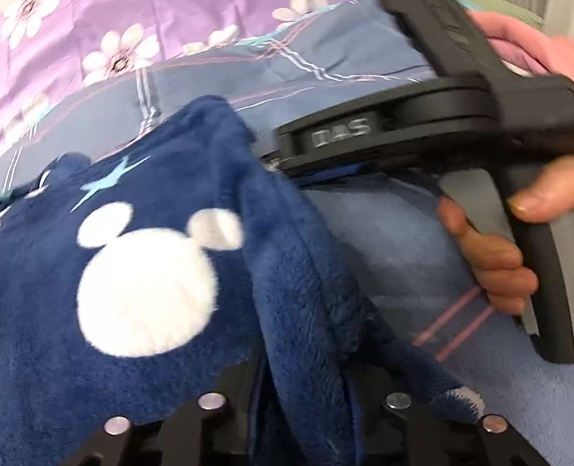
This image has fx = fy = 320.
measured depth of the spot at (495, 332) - 14.4 cm
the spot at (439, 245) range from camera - 18.5 cm
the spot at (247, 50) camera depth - 65.7 cm
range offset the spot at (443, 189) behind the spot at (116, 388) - 4.5 cm
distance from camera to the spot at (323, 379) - 8.6 cm
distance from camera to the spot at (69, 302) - 12.5 cm
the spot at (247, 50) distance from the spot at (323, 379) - 74.6 cm
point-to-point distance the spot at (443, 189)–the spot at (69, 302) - 18.9 cm
